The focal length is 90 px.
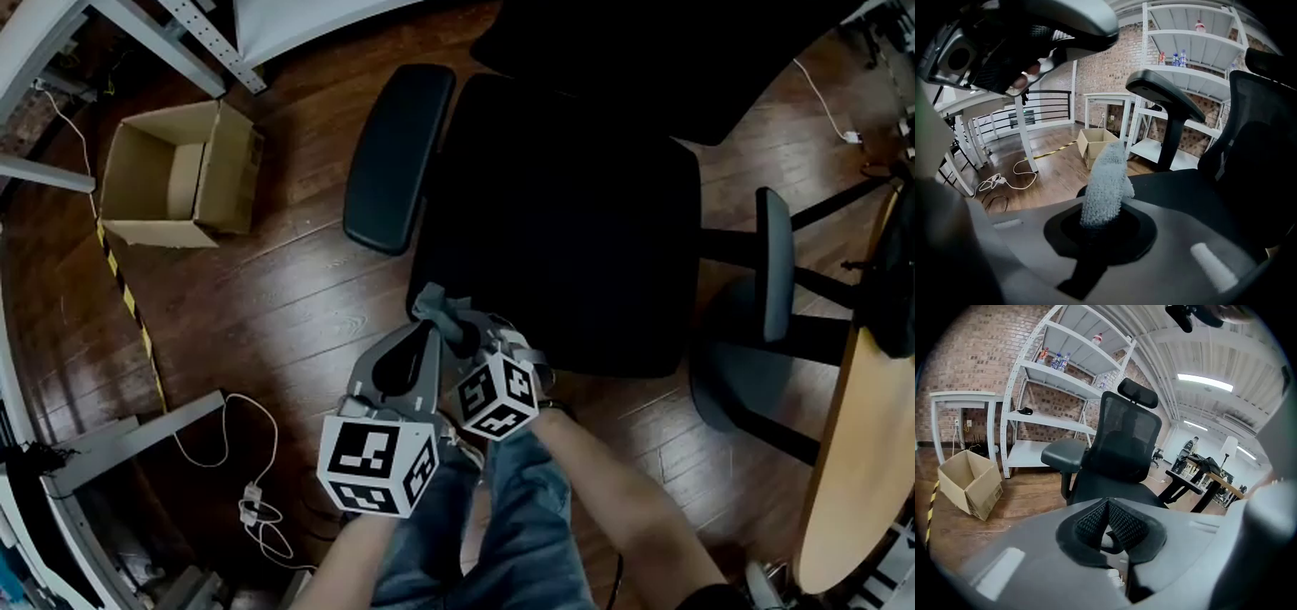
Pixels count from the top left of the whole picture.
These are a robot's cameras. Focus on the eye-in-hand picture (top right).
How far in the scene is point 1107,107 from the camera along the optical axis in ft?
5.769

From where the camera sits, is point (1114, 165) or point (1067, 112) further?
point (1067, 112)

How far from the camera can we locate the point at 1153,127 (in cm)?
131.7

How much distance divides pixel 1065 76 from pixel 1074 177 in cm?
321.0

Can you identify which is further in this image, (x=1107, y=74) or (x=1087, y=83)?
(x=1087, y=83)

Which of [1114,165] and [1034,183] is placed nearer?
[1114,165]

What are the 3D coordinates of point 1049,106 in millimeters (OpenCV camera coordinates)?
(-1550, -1256, 2202)

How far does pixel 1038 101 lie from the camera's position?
1.948 meters

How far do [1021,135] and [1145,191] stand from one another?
0.853 m

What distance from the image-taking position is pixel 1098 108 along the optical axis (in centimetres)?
198.1

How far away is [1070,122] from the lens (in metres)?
2.627

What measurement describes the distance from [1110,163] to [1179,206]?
0.148 meters

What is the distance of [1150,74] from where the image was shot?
0.090 m

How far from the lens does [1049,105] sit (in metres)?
2.112

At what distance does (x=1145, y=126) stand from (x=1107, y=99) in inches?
29.43

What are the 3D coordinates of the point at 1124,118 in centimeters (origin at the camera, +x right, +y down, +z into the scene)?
(24.5, -37.0, 101.5)

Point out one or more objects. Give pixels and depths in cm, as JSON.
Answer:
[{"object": "cloth", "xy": [1106, 182], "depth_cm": 7.7}, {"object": "seat", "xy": [1184, 184], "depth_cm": 15.9}]

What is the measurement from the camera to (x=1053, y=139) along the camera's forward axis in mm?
1465
